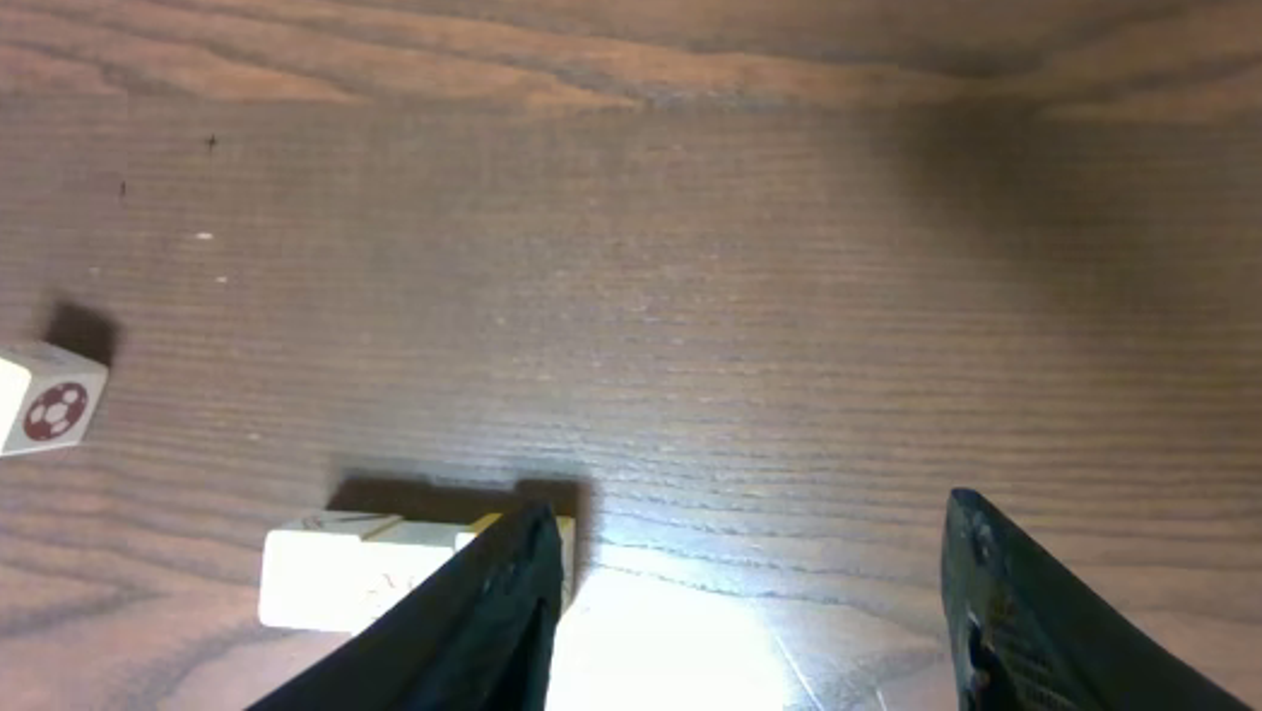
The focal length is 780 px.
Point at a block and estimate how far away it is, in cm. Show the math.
Location: (39, 384)
Edge pixels: (40, 343), (40, 449)
Apparent span = 449 - 343 = 106 px
Physical span: about 3.7 cm
Distance from the camera = focal length * physical span / apparent span = 780 * 3.7 / 106 = 27.2 cm
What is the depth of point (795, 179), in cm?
27.3
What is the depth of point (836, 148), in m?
0.273
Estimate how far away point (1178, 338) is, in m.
0.260
